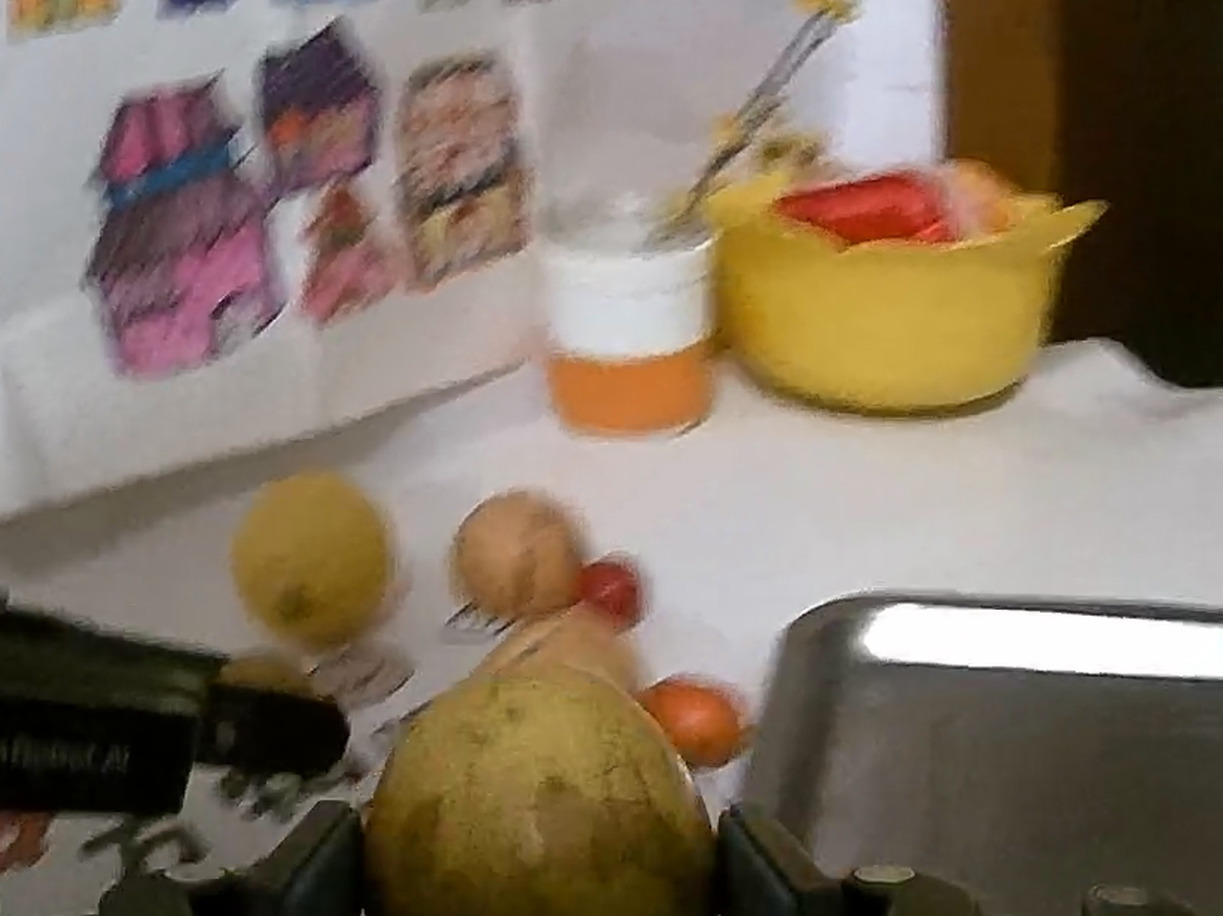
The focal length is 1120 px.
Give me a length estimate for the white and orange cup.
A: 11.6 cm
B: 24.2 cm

A

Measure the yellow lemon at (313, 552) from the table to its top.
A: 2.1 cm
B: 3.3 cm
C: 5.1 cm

C

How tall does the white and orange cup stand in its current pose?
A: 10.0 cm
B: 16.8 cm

A

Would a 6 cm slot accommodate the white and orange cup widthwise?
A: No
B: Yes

A

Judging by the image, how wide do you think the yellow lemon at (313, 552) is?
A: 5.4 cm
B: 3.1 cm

A

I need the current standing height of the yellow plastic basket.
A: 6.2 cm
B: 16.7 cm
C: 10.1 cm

C

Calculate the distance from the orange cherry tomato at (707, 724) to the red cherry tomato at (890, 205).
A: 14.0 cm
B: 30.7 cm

B

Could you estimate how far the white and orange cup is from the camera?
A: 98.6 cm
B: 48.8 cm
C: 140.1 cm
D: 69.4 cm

B

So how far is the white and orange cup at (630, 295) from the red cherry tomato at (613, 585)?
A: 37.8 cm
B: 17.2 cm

B

